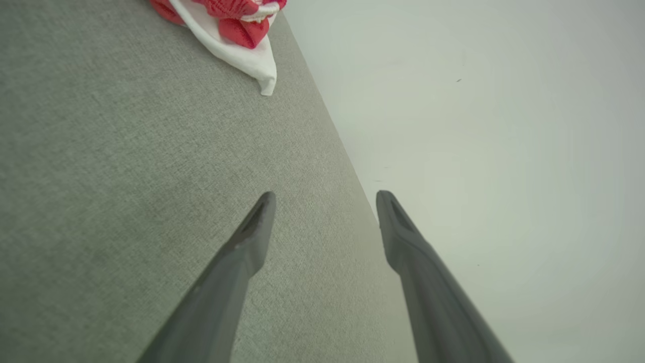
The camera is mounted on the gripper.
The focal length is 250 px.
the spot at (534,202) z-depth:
64 centimetres
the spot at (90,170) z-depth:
11 centimetres
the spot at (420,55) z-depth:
53 centimetres
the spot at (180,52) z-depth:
17 centimetres
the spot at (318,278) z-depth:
25 centimetres
